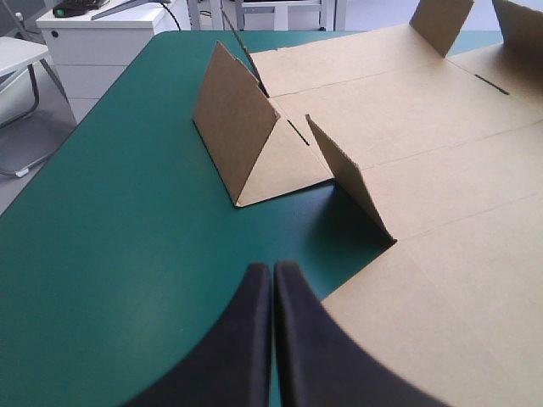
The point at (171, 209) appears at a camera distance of 399 mm.
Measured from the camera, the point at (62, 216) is 397 mm away.
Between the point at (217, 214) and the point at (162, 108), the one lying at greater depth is the point at (162, 108).
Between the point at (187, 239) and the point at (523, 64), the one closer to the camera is the point at (187, 239).
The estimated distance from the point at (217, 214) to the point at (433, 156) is 237 mm.
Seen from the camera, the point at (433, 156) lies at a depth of 448 mm.
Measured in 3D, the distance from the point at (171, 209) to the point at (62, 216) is 102 mm.
